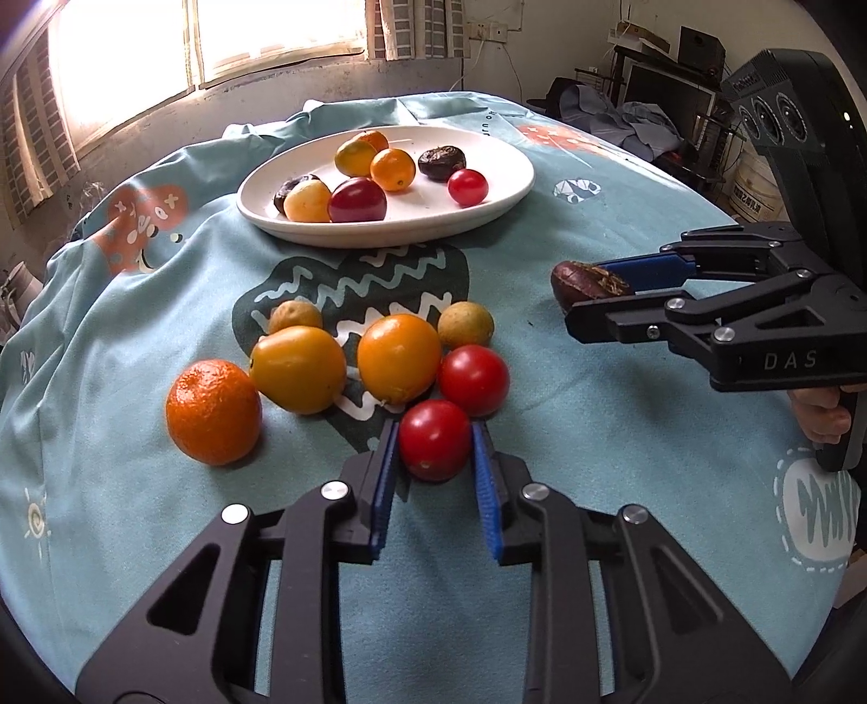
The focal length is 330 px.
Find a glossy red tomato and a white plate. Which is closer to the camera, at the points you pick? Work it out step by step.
Glossy red tomato: at (434, 436), depth ≈ 10.8 cm
White plate: at (407, 221), depth ≈ 17.4 cm
Compare the depths: 10.8 < 17.4
Closer: glossy red tomato
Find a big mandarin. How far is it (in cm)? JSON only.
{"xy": [212, 404], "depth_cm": 10.4}
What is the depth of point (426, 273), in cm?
19.3
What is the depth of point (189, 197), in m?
0.269
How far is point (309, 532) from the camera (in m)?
0.060
